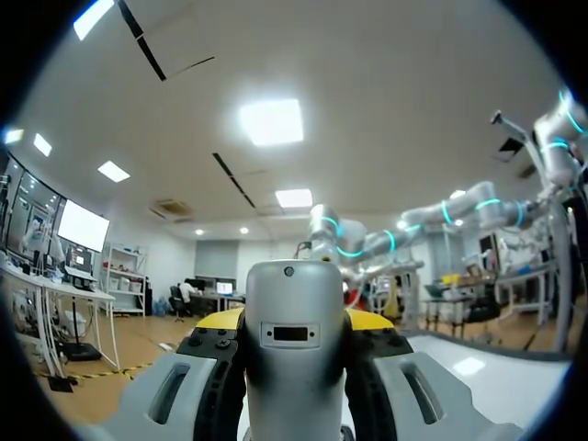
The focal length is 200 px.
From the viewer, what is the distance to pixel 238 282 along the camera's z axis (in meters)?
4.936

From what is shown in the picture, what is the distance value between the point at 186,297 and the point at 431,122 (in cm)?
619.4

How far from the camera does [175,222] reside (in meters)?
4.336

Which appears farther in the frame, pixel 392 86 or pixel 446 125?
pixel 446 125

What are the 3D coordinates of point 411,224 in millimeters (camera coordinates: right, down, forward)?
(525, -11, 802)

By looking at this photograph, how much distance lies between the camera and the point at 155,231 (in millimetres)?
4132

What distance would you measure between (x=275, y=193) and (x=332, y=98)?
2028mm

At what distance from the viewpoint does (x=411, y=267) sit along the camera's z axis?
1898 millimetres

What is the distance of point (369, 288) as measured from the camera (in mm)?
4578

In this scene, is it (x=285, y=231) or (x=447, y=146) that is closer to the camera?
(x=447, y=146)

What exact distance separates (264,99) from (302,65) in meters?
0.534

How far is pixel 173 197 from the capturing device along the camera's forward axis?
10.721 feet

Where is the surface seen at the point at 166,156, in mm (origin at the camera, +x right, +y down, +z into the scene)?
(-1875, -1001, 2177)

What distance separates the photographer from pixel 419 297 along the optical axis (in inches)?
76.15

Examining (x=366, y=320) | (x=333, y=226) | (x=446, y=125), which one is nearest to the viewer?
(x=366, y=320)

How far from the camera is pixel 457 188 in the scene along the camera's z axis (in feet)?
9.637

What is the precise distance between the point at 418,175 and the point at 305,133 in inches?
79.82

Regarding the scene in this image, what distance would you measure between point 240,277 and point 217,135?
3921 millimetres

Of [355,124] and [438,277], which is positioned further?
[438,277]

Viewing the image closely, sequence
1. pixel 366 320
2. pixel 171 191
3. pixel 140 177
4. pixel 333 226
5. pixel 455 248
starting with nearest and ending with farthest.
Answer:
1. pixel 366 320
2. pixel 333 226
3. pixel 140 177
4. pixel 171 191
5. pixel 455 248

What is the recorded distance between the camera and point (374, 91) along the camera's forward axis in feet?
4.816

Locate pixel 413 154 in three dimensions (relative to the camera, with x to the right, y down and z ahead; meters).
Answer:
(1.635, -1.025, 2.281)

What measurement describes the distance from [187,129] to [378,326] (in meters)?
2.505
